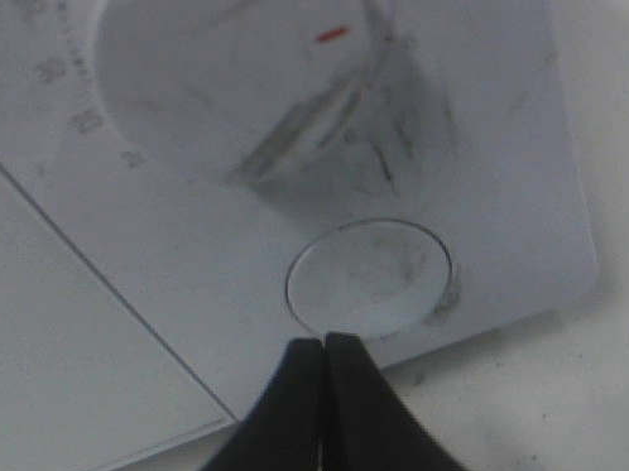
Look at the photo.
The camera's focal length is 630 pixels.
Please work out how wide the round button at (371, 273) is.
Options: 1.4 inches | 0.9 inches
1.4 inches
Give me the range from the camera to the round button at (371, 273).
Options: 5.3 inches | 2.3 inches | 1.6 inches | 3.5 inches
5.3 inches
